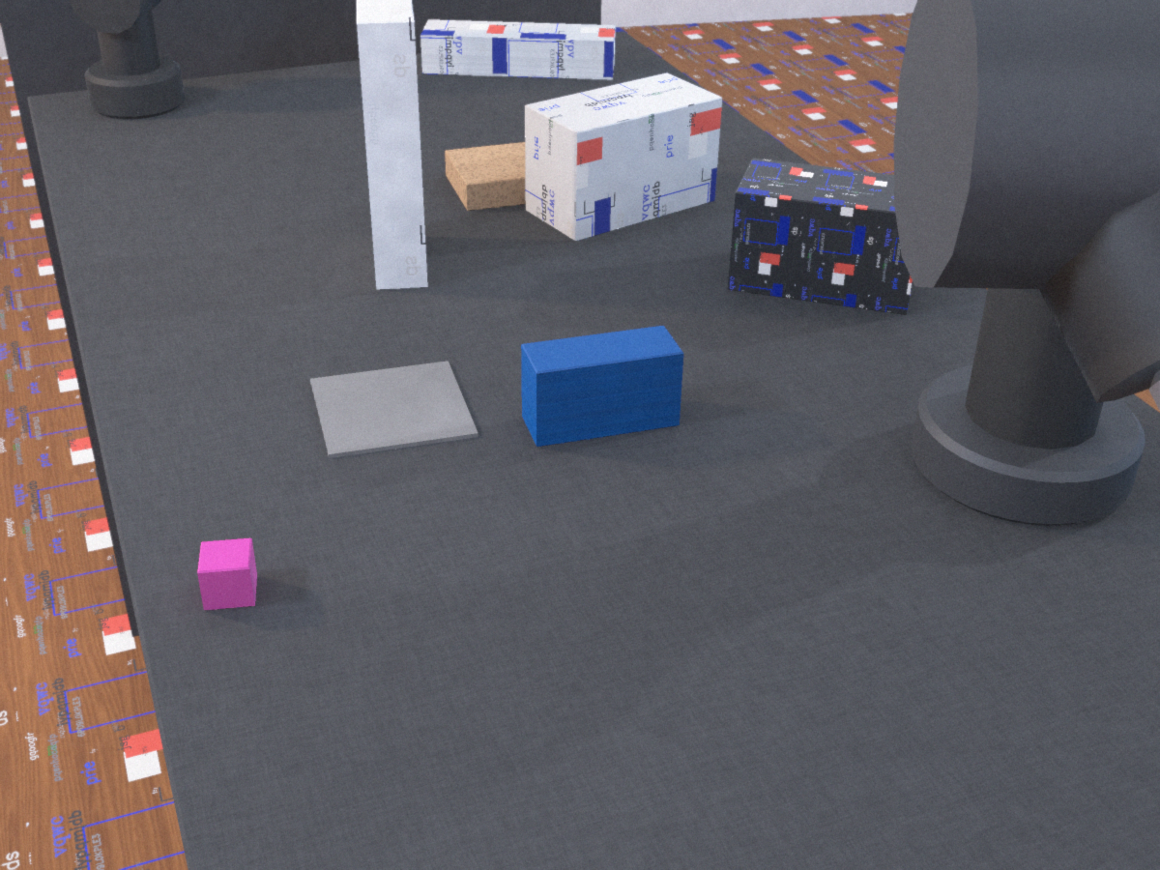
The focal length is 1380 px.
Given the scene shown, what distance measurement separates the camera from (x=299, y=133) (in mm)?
1206

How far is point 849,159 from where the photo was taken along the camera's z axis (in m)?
3.107

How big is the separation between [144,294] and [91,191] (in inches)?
7.65

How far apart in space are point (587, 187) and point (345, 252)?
18.3 cm

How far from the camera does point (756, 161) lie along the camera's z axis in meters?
0.973

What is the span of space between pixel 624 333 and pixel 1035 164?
46.2cm

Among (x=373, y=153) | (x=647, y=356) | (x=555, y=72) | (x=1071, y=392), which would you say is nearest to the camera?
(x=1071, y=392)

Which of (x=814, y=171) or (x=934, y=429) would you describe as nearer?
(x=934, y=429)

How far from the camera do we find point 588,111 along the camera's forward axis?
1019 millimetres

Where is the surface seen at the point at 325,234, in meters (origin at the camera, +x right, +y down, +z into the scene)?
(-0.191, -0.150, 1.035)

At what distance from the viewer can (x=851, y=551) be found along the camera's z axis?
0.721 m

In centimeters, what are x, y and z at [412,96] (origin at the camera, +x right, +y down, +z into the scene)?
(-10.8, -21.8, 88.8)

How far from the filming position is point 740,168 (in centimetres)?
115.4

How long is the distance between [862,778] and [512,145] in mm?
685

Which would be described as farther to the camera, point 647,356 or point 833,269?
point 833,269

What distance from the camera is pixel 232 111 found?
1.249 metres

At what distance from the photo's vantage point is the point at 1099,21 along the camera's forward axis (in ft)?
1.168

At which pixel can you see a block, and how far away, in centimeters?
[227, 573], 66.3 centimeters
